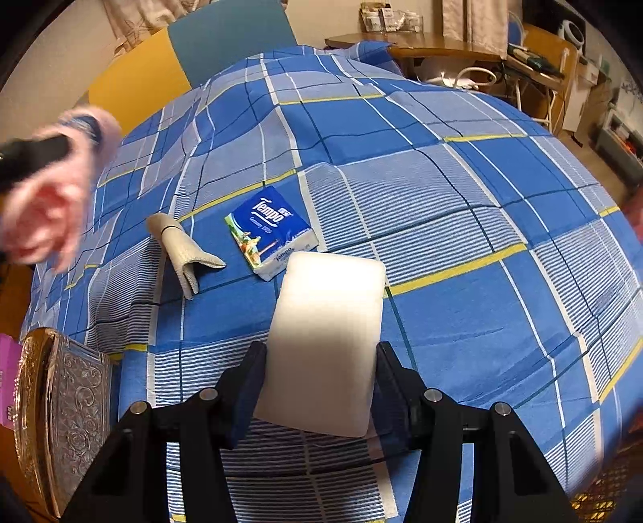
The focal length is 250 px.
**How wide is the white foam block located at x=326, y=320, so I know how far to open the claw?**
Approx. 5.4 cm

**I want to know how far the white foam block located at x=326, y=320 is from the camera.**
Approx. 12.2 cm

